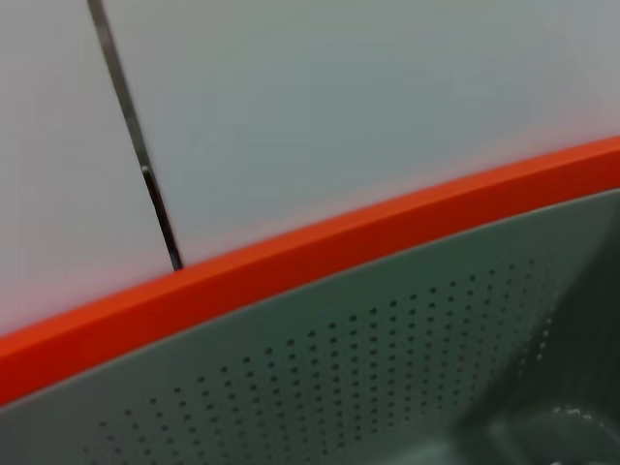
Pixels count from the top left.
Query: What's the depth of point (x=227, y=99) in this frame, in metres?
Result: 0.188 metres
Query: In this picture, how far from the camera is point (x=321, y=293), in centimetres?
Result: 23.8 centimetres
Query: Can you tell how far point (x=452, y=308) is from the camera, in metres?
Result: 0.277 metres
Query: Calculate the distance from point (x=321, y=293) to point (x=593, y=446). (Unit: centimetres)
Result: 21.4 centimetres
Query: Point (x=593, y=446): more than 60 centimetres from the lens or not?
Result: nope
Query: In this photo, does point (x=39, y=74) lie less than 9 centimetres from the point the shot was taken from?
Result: nope
